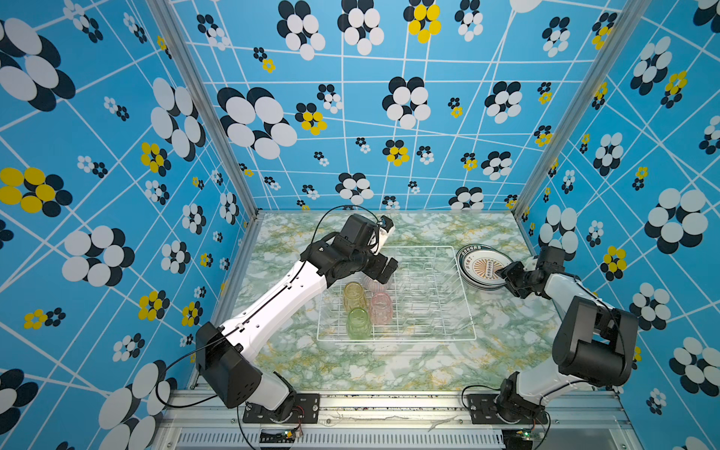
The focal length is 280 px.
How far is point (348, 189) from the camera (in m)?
1.186
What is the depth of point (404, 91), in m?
0.878
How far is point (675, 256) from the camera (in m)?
0.629
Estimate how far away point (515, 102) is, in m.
0.895
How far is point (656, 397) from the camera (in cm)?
66.8
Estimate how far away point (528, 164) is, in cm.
106.9
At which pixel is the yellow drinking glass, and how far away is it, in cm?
(354, 296), 84.3 cm
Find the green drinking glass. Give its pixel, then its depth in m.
(359, 327), 0.791 m
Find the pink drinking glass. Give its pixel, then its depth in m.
(381, 308), 0.829 m
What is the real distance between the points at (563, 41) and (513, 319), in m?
0.834
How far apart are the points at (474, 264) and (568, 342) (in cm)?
54.8
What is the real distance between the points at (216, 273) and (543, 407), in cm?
108.5
